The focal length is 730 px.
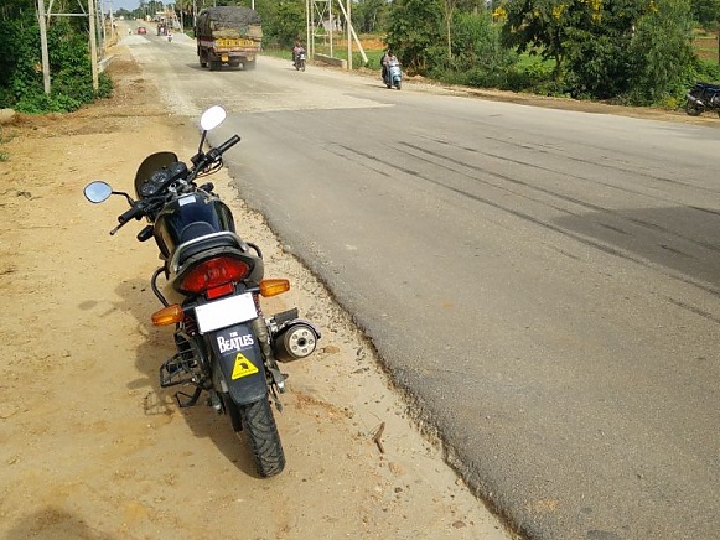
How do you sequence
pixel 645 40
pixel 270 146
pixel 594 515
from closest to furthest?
pixel 594 515 < pixel 270 146 < pixel 645 40

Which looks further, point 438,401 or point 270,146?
point 270,146

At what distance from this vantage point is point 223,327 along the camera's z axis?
3350mm

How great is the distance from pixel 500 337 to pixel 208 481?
224 cm

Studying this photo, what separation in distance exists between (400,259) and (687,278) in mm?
2409

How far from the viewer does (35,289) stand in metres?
6.02

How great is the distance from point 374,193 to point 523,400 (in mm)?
5582

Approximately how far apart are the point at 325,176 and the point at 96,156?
457 cm

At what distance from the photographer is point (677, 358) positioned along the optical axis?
447 centimetres

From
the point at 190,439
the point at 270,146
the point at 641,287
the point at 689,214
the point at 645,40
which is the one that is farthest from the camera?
the point at 645,40

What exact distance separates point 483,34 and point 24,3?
1918 cm

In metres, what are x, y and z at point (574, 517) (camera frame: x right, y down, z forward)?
(0.91, 1.05, 3.13)

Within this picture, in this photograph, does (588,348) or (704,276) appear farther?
(704,276)

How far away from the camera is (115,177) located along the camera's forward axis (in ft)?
35.1

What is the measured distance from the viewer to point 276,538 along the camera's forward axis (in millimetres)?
3089

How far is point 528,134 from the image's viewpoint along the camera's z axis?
13982 millimetres

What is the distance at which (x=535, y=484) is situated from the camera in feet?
11.0

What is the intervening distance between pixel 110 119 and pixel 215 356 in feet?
54.1

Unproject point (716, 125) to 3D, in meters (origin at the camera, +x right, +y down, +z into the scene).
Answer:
(7.95, -3.22, 15.97)

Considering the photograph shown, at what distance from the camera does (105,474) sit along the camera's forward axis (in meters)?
3.53

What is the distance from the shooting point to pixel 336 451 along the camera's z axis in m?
3.73

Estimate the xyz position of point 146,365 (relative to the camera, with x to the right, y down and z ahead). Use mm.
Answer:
(-1355, 608, 4684)

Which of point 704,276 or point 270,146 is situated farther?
point 270,146
